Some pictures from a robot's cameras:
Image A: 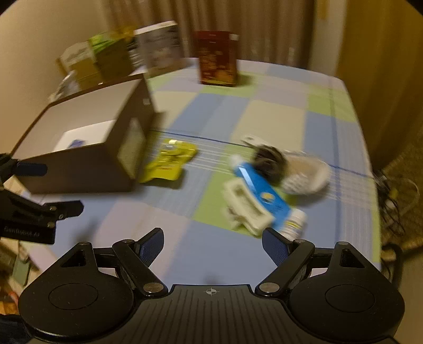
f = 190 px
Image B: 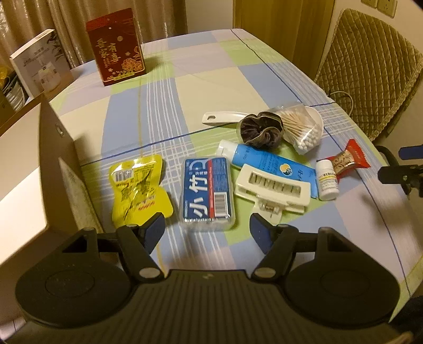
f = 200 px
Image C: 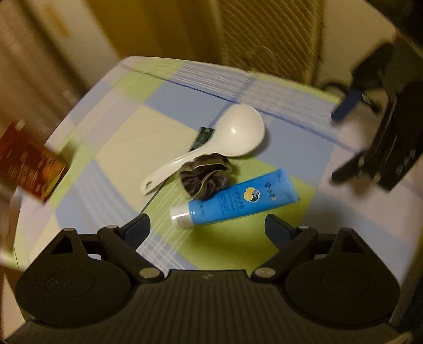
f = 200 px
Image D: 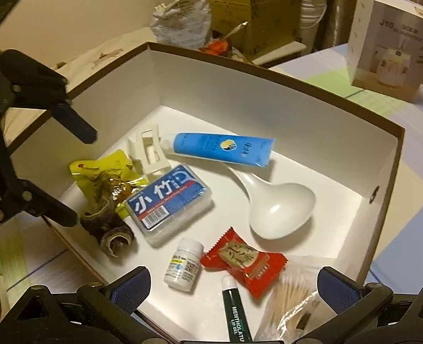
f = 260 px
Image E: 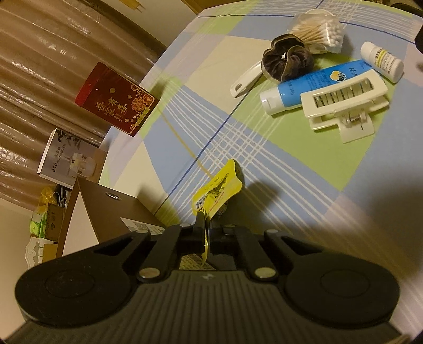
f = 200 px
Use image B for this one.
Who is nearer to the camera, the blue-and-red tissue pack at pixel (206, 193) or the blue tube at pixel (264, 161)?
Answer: The blue-and-red tissue pack.
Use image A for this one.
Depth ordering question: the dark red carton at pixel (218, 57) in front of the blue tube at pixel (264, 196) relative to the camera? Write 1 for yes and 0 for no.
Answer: 0
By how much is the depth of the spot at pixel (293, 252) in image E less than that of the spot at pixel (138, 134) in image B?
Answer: 9.0 inches.
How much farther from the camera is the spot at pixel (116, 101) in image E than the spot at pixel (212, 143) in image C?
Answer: 4.8 inches.
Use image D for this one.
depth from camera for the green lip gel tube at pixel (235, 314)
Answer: 8.2 inches.
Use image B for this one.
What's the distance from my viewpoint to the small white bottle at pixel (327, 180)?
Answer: 8.2 inches.
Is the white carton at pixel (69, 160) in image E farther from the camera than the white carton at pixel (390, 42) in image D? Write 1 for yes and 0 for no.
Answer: 1
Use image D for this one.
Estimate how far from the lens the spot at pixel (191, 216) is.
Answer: 11.1 inches.
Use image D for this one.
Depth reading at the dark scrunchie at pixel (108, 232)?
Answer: 10.2 inches.
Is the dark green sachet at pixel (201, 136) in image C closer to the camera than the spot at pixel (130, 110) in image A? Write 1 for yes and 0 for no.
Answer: 1
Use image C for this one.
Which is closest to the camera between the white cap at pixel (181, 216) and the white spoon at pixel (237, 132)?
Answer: The white cap.
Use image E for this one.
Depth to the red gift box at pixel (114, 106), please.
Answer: 14.8 inches.
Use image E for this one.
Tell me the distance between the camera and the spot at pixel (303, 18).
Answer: 6.4 inches.
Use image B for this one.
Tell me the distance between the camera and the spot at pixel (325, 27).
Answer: 24.1 inches.
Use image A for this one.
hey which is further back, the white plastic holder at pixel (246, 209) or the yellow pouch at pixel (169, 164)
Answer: The yellow pouch.
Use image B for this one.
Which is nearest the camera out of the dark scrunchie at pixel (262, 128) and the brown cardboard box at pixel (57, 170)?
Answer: The brown cardboard box.
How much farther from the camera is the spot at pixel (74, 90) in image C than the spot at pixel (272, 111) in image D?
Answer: 31.2 inches.
